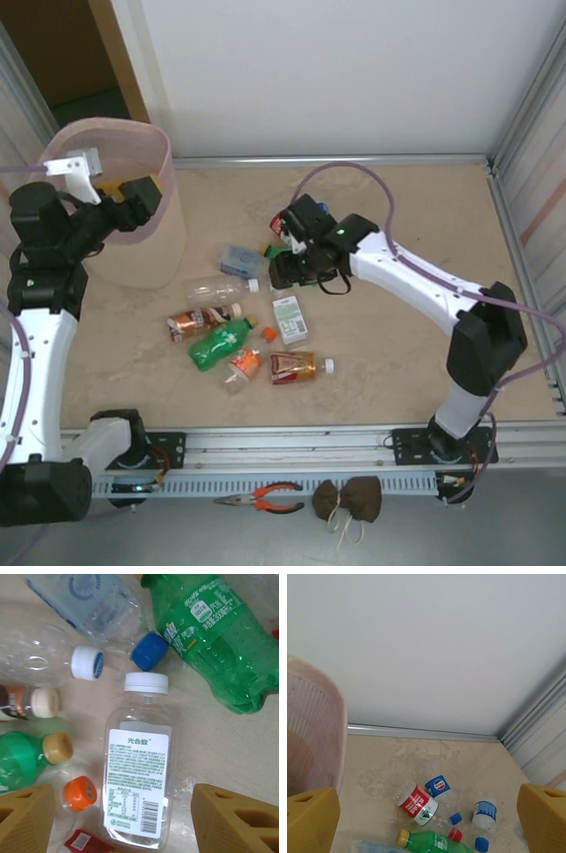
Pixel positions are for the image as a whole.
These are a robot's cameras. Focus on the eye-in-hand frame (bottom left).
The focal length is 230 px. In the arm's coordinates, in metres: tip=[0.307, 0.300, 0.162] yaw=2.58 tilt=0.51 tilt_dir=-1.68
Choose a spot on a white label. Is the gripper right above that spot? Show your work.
White label: at (138, 789)
Where the gripper would land: (153, 750)
Offset right in the image ≈ -0.014 m
Offset up in the image ≈ -0.035 m
Image right, in the arm's axes = (cos(yaw), sin(yaw)) = (cos(2.58), sin(2.58)) = (-0.846, 0.533)
Image up, in the arm's axes = (-sin(yaw), cos(yaw)) = (-0.533, -0.846)
Move = offset right * image right + offset up * image up = -0.014 * (-0.846, 0.533) + (-0.035) * (-0.533, -0.846) = (0.030, 0.022) m
Goal = tip + move = (0.307, 0.300) + (0.030, 0.022) = (0.337, 0.322) m
Distance to move = sqrt(0.030^2 + 0.022^2) = 0.037 m
Lined up (within 0.02 m)? 0.037 >= 0.02, so no
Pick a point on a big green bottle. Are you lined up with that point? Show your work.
Big green bottle: at (227, 644)
Where the gripper would land: (153, 750)
Offset right in the image ≈ 0.055 m
Offset up in the image ≈ 0.082 m
Image right, in the arm's axes = (cos(yaw), sin(yaw)) = (cos(2.58), sin(2.58)) = (-0.846, 0.533)
Image up, in the arm's axes = (-sin(yaw), cos(yaw)) = (-0.533, -0.846)
Move = offset right * image right + offset up * image up = 0.055 * (-0.846, 0.533) + 0.082 * (-0.533, -0.846) = (-0.090, -0.040) m
Goal = tip + move = (0.307, 0.300) + (-0.090, -0.040) = (0.217, 0.260) m
Distance to move = sqrt((-0.090)^2 + (-0.040)^2) = 0.098 m
Lined up (within 0.02 m)? 0.098 >= 0.02, so no
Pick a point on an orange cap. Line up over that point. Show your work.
Orange cap: at (81, 793)
Where the gripper would land: (153, 750)
Offset right in the image ≈ -0.068 m
Offset up in the image ≈ -0.043 m
Image right, in the arm's axes = (cos(yaw), sin(yaw)) = (cos(2.58), sin(2.58)) = (-0.846, 0.533)
Image up, in the arm's axes = (-sin(yaw), cos(yaw)) = (-0.533, -0.846)
Move = offset right * image right + offset up * image up = -0.068 * (-0.846, 0.533) + (-0.043) * (-0.533, -0.846) = (0.080, 0.000) m
Goal = tip + move = (0.307, 0.300) + (0.080, 0.000) = (0.387, 0.300) m
Distance to move = sqrt(0.080^2 + 0.000^2) = 0.080 m
Lined up before the move (within 0.02 m)? 0.080 >= 0.02, so no
